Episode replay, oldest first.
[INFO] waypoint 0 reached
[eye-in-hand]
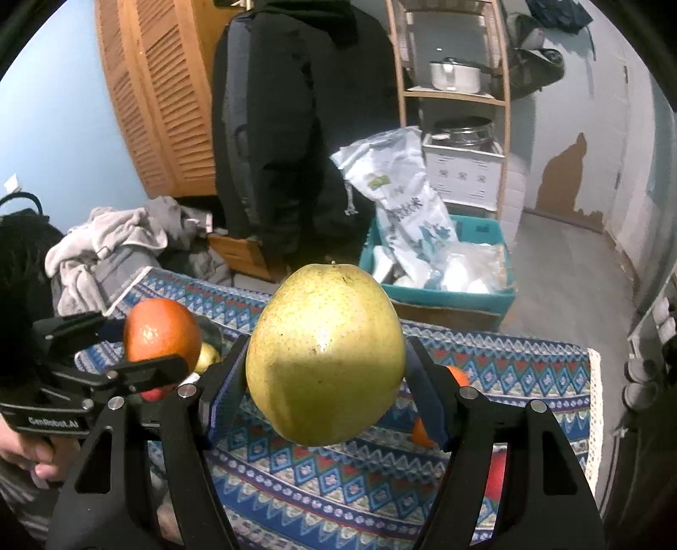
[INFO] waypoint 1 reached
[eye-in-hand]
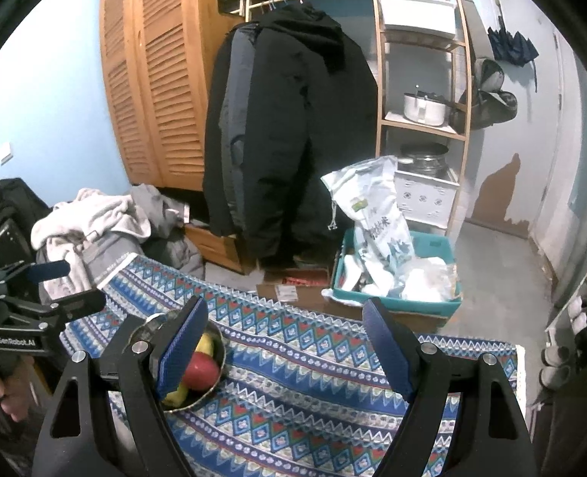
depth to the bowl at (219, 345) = 40.1 cm
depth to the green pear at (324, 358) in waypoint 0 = 7.9 cm
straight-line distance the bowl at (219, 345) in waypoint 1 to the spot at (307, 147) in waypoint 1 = 50.8 cm
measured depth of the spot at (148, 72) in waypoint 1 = 61.8 cm
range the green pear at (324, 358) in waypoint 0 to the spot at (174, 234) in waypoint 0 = 101.5 cm
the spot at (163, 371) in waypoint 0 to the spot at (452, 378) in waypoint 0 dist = 14.7 cm
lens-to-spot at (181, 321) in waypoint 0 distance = 14.6 cm
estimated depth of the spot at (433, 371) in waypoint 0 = 8.1 cm
